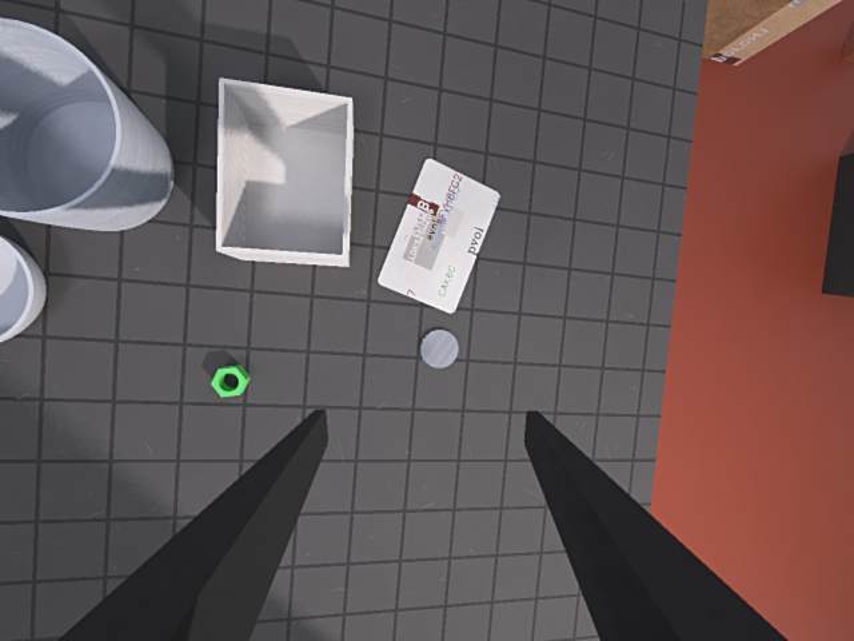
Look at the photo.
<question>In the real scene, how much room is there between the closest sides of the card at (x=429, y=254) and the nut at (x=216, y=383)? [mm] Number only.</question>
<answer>96</answer>
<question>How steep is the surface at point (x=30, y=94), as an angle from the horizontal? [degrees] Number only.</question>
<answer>85</answer>
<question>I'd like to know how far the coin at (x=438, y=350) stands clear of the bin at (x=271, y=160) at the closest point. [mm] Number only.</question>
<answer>66</answer>
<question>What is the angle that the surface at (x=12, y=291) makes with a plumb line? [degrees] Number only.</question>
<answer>90</answer>
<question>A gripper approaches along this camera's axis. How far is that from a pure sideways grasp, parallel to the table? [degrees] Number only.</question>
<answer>79</answer>
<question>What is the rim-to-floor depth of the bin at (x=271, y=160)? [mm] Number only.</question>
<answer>37</answer>
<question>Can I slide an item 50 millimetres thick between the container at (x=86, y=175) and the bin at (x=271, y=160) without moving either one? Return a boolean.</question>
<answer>False</answer>
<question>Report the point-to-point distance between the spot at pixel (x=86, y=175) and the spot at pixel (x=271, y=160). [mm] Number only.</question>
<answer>95</answer>
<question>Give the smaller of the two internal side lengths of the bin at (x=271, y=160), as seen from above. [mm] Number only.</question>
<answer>57</answer>
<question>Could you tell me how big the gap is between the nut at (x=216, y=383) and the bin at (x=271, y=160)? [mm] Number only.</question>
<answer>62</answer>
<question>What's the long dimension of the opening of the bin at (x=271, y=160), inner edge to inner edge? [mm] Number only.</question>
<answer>76</answer>
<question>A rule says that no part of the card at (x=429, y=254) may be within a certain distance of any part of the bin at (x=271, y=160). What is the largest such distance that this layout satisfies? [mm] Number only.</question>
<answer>20</answer>
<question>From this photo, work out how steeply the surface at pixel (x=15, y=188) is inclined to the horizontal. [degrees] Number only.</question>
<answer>85</answer>
